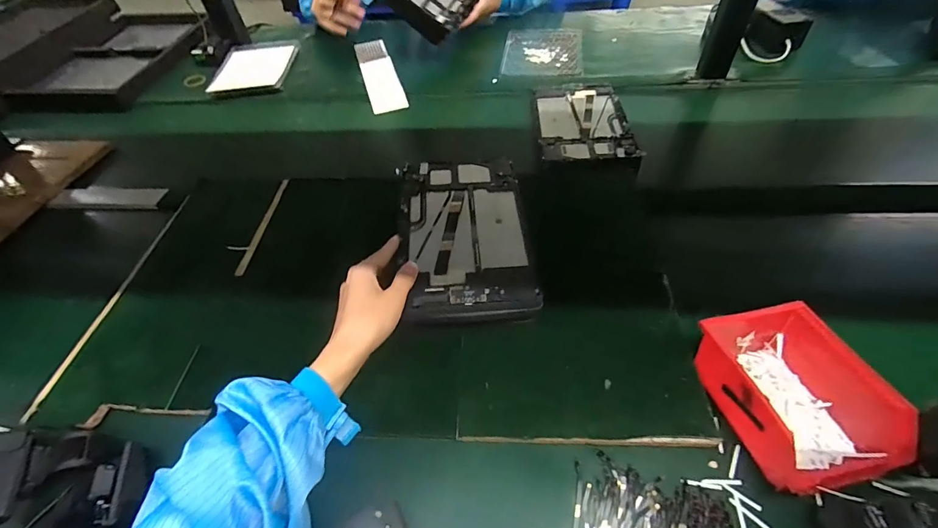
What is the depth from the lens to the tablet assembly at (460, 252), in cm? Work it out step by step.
Opposite edges: (468, 163), (468, 322)
Physical size across the view ~ 19.1 cm
Apparent size = 322 - 163 = 159 px
Focal length ~ 410 px
Depth = focal length * physical size / apparent size = 410 * 19.1 / 159 = 49.3 cm
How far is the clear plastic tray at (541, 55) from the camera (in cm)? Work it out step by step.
Opposite edges: (503, 54), (581, 53)
Physical size across the view ~ 17.1 cm
Apparent size = sqrt((581 - 503)**2 + (54 - 53)**2) = 78 px
Depth = focal length * physical size / apparent size = 410 * 17.1 / 78 = 89.9 cm
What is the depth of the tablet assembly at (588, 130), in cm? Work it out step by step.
Opposite edges: (540, 152), (643, 153)
Physical size across the view ~ 17.7 cm
Apparent size = sqrt((643 - 540)**2 + (153 - 152)**2) = 103 px
Depth = focal length * physical size / apparent size = 410 * 17.7 / 103 = 70.5 cm
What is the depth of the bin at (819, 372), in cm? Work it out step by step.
Opposite edges: (707, 318), (876, 478)
Physical size across the view ~ 20.9 cm
Apparent size = sqrt((876 - 707)**2 + (478 - 318)**2) = 233 px
Depth = focal length * physical size / apparent size = 410 * 20.9 / 233 = 36.8 cm
